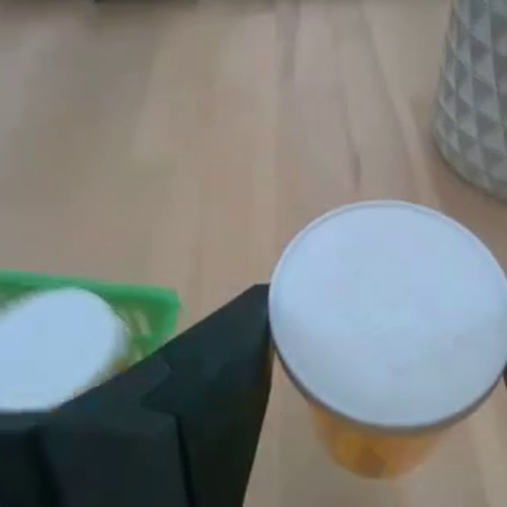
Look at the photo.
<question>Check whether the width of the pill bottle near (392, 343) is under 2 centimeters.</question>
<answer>no</answer>
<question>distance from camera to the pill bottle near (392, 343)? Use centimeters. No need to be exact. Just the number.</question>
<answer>9</answer>
